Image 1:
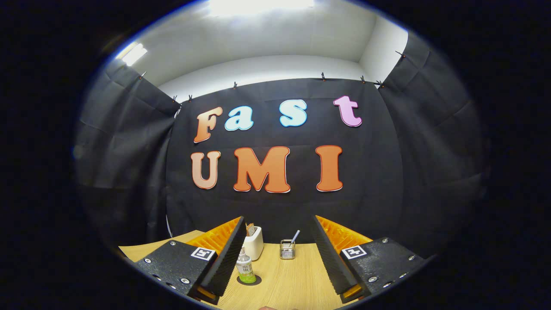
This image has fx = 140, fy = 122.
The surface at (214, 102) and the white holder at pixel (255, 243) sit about 1277 mm from each other.
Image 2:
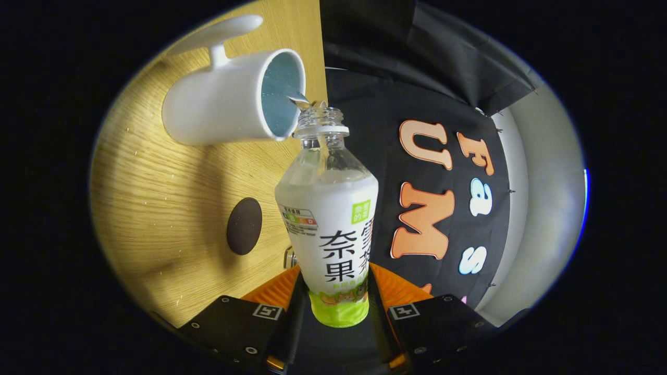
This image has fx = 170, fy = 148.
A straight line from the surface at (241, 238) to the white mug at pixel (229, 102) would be 237 mm long.
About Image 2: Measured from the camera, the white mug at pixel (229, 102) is 49 mm away.
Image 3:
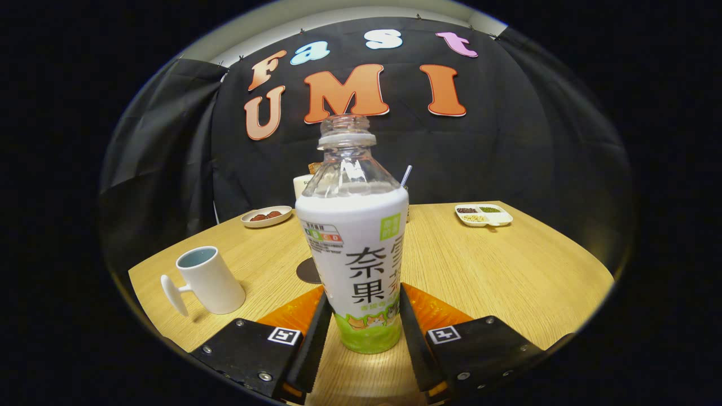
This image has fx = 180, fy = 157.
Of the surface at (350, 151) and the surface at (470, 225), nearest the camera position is the surface at (350, 151).
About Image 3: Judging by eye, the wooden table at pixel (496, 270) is 216 mm from the camera.
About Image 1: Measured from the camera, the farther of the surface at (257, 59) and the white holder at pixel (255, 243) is the surface at (257, 59).
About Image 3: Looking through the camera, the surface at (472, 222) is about 372 mm away.
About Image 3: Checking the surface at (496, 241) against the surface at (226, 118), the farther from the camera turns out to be the surface at (226, 118).
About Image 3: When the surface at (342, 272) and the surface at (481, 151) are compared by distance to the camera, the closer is the surface at (342, 272).
